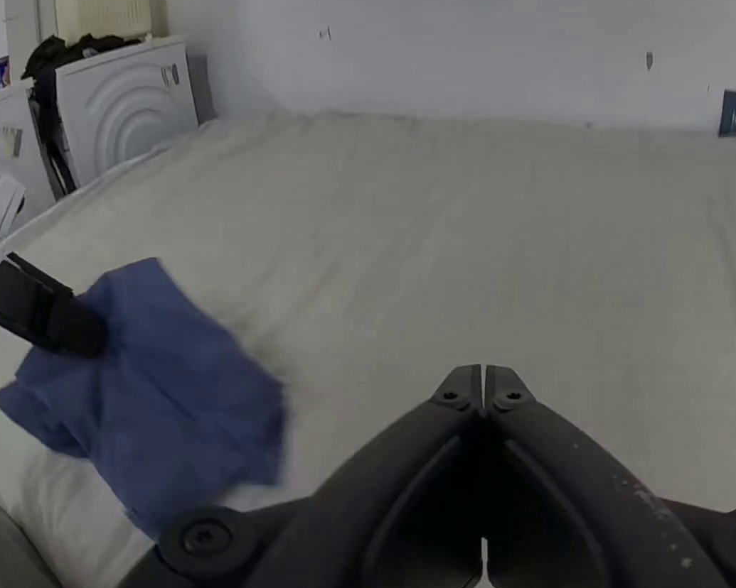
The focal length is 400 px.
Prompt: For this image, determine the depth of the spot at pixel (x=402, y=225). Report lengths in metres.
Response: Around 0.551 m.

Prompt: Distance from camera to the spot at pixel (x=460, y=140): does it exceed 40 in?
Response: No.

